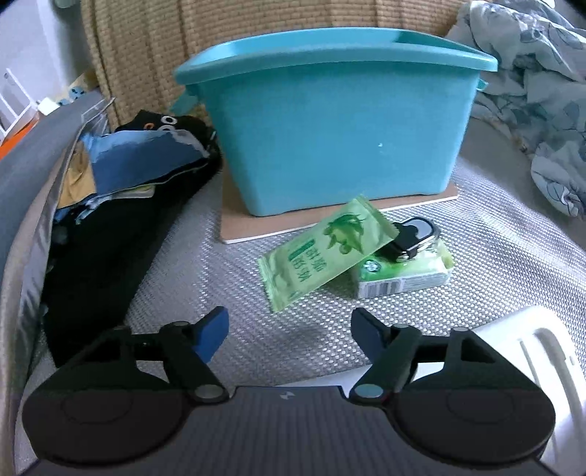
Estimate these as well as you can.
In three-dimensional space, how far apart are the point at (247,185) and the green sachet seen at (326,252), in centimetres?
9.1 cm
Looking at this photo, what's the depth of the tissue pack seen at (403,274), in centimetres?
17.3 cm
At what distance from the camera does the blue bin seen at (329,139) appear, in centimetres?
19.8 cm
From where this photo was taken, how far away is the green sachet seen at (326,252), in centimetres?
19.7 cm
